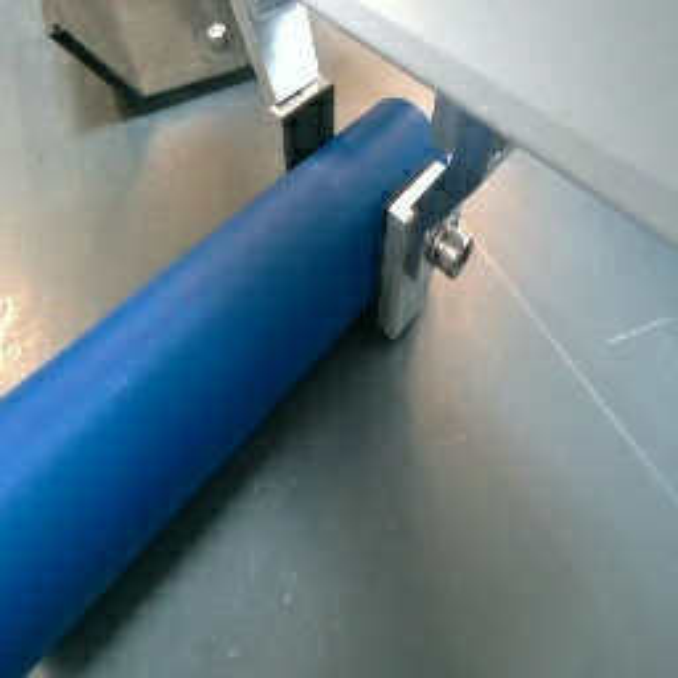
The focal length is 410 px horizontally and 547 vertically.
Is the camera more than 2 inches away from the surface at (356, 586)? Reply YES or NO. YES.
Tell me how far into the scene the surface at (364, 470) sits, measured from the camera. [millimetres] Approximately 120 millimetres.
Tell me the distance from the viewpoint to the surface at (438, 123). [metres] Approximately 0.113 metres.
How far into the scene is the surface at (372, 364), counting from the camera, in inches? Approximately 5.4 inches.
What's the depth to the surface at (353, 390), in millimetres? Approximately 132 millimetres.
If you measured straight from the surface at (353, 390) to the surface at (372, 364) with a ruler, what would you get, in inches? Approximately 0.4 inches.
